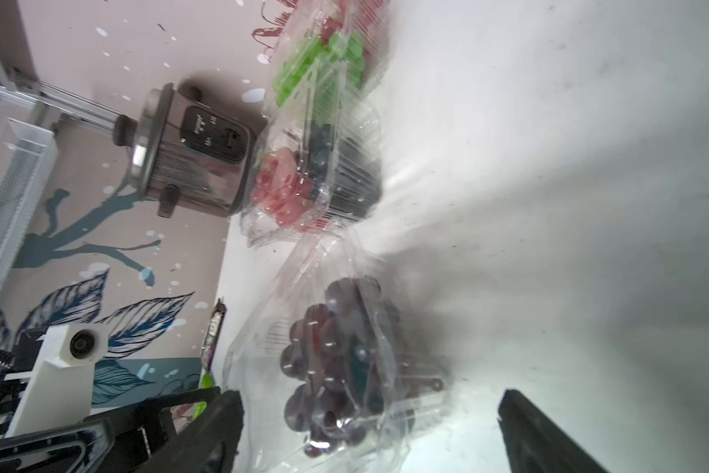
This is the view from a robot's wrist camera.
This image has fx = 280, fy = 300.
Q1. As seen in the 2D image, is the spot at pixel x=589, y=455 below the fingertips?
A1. Yes.

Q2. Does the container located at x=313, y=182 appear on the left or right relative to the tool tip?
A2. The answer is left.

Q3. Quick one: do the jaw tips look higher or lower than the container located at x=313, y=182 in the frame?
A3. The jaw tips are lower in the frame.

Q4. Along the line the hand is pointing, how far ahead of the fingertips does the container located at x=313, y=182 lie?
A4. 162 millimetres forward.

